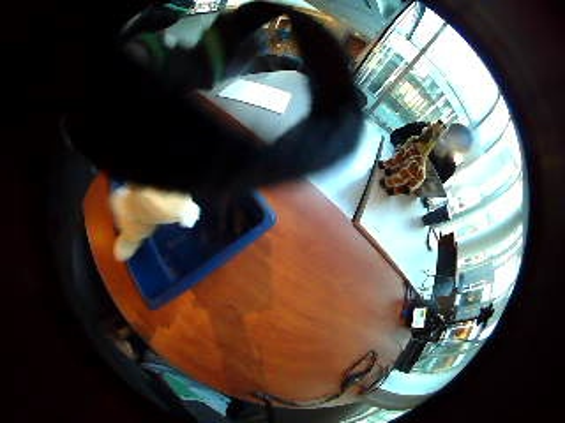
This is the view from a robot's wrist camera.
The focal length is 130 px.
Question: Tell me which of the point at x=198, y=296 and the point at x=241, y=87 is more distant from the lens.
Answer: point at x=241, y=87

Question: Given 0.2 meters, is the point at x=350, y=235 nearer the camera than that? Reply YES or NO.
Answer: NO.

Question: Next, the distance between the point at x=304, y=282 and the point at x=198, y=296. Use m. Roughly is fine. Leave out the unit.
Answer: 0.22

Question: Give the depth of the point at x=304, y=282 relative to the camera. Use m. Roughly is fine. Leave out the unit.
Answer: 0.26

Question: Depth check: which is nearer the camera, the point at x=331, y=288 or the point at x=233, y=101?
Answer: point at x=331, y=288

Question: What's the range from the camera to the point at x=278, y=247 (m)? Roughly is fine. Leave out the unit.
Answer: 0.28

